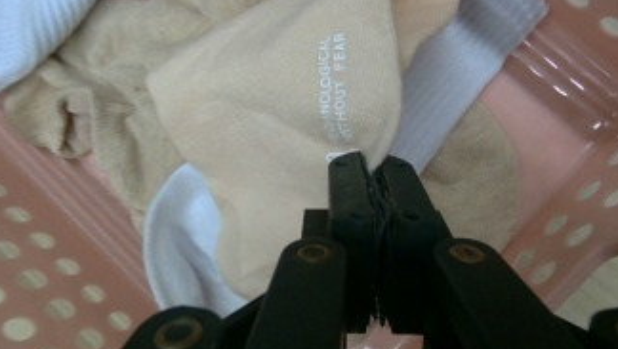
**Estimate the distance between the camera and the spot at (245,256).
[A] 14 cm [B] 53 cm [C] 27 cm**
A

**What distance separates the spot at (245,256) from the spot at (63,187)?
[A] 15 cm [B] 7 cm [C] 10 cm**
C

**If I'm looking through this camera, how far away is the spot at (63,187)?
[A] 39 cm [B] 19 cm**
B

**If I'm looking through this camera, how far away is the spot at (432,220)?
[A] 4 cm [B] 8 cm**
B

**Please tell me the depth of the spot at (388,203) as seen from the camera.
[A] 14 cm [B] 9 cm [C] 23 cm**
B

